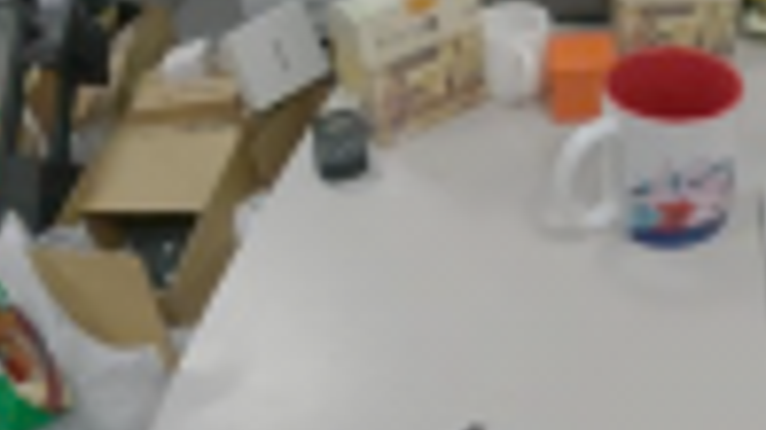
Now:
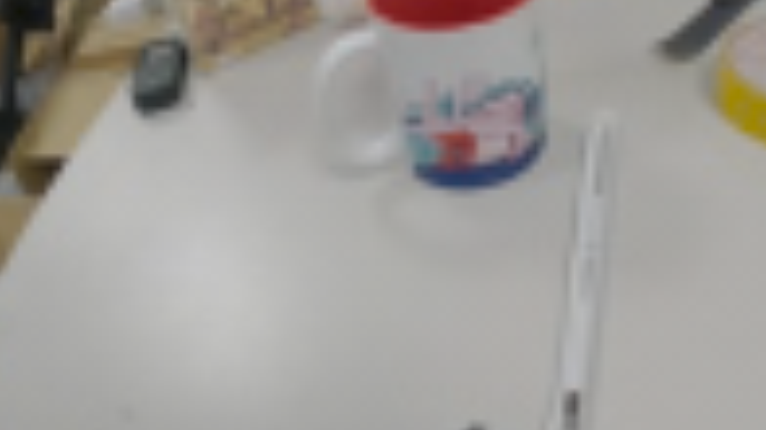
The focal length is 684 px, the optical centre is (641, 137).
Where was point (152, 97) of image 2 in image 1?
[340, 168]
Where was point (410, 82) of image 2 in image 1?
[644, 162]
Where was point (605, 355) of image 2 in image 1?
out of view
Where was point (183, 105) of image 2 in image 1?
[371, 175]
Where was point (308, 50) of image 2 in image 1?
[488, 128]
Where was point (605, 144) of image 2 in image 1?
out of view
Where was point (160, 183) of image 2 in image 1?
[373, 246]
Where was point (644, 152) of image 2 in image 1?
out of view
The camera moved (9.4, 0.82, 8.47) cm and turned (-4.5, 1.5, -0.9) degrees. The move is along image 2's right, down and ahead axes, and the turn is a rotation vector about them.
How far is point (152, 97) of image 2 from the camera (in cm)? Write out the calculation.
In image 1: (340, 168)
Lens distortion: too large to triangulate
Depth ≈ 35.7 cm
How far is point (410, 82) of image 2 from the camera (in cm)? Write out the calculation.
In image 1: (644, 162)
Lens distortion: too large to triangulate
Depth ≈ 28.7 cm
